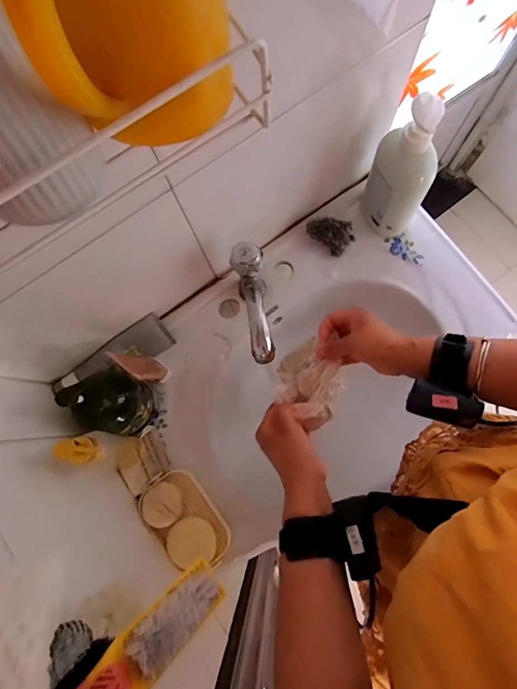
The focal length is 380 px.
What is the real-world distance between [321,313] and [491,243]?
1077mm

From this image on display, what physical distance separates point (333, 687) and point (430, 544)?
15.4cm

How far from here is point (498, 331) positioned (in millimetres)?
576

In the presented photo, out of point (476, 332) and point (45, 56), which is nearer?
point (45, 56)

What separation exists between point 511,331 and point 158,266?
0.54 m

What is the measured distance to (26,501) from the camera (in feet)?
1.21

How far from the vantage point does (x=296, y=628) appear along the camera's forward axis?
33.4 centimetres

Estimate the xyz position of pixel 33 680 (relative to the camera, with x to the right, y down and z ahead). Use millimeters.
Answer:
(-100, 150, 181)

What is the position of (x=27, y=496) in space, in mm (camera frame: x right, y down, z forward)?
(-215, 142, 375)

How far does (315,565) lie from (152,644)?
19.1 centimetres

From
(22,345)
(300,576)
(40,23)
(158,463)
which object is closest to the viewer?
(40,23)

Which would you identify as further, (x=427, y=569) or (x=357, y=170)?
(x=357, y=170)

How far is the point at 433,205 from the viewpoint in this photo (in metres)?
1.48

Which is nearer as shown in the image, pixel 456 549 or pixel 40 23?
pixel 40 23

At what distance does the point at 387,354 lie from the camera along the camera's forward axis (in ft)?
1.40

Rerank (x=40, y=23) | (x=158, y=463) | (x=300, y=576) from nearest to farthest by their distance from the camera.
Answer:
(x=40, y=23)
(x=300, y=576)
(x=158, y=463)

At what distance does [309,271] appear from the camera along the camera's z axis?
607 millimetres

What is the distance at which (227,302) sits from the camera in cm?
59.8

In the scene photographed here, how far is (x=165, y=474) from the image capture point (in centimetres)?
54.5

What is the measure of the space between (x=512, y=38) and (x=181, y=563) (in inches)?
51.10

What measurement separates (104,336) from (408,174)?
455 millimetres

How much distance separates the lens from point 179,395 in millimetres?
578

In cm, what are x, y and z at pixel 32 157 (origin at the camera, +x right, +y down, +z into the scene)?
(-8.6, -7.2, 15.1)
